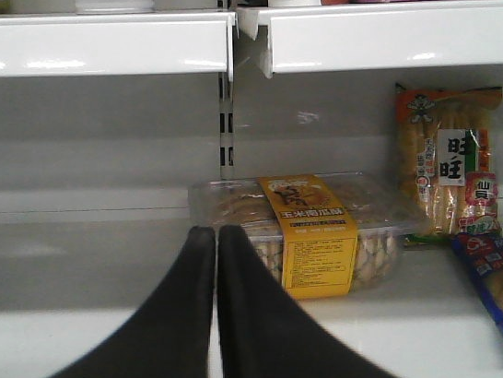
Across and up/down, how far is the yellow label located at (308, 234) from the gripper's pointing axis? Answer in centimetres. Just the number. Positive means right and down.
(8.9, 16.4)
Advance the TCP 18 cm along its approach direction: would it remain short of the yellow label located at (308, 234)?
yes
